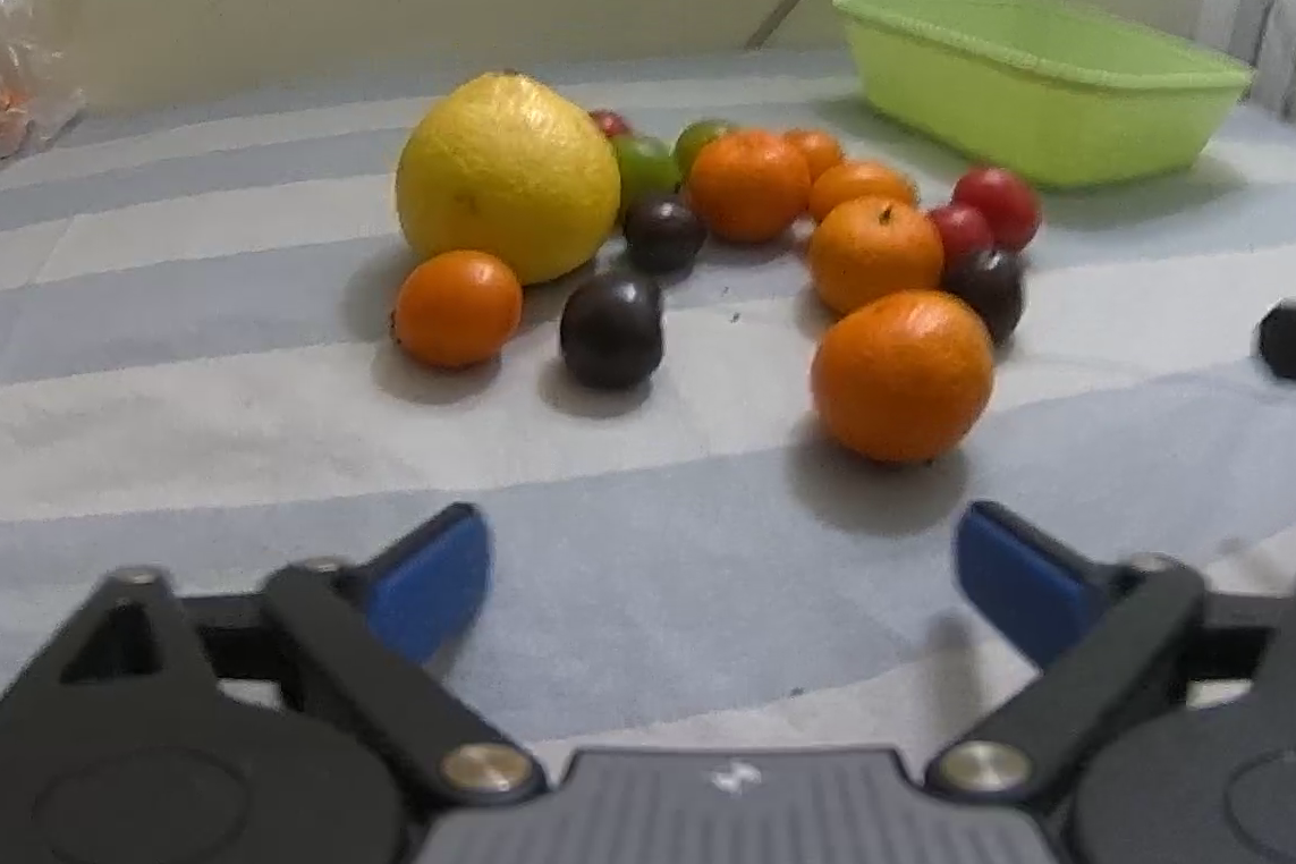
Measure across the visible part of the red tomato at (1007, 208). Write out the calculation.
Physical size ≈ 3.1 cm
Edges: (968, 171), (1034, 235)
Apparent size = √((1034 − 968)² + (235 − 171)²) = 92 px
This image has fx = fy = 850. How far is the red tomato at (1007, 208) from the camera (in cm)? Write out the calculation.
Distance from the camera = focal length × physical size / apparent size = 850 × 3.1 / 92 = 28.6 cm
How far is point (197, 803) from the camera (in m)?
0.047
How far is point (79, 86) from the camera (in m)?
0.388
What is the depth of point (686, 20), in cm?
52.2
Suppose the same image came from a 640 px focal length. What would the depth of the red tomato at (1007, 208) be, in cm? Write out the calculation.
Distance from the camera = focal length × physical size / apparent size = 640 × 3.1 / 92 = 21.6 cm
